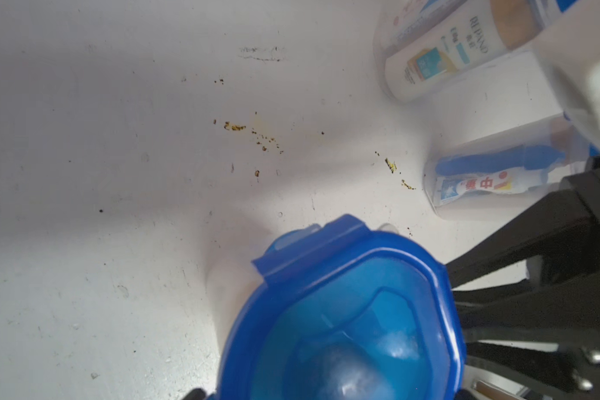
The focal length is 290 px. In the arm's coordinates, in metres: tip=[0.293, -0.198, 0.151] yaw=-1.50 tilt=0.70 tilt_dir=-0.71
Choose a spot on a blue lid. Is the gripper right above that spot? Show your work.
Blue lid: at (340, 271)
Going straight down, the gripper lands at: (223, 308)
Gap right in the image ≈ 0.000 m
Gap up in the image ≈ 0.039 m
Image right, in the arm's axes = (cos(yaw), sin(yaw)) = (cos(-1.50), sin(-1.50)) = (0.071, -0.997)
Image up, in the arm's axes = (-sin(yaw), cos(yaw)) = (0.997, 0.071)
Move = gap right × image right + gap up × image up = 0.000 × (0.071, -0.997) + 0.039 × (0.997, 0.071) = (0.039, 0.003) m
New position = tip + move = (0.293, -0.198) + (0.039, 0.003) = (0.332, -0.195) m
Distance to move = √(0.039² + 0.003²) = 0.039 m
Lined up (within 0.02 m)? 0.039 ≥ 0.02, so no
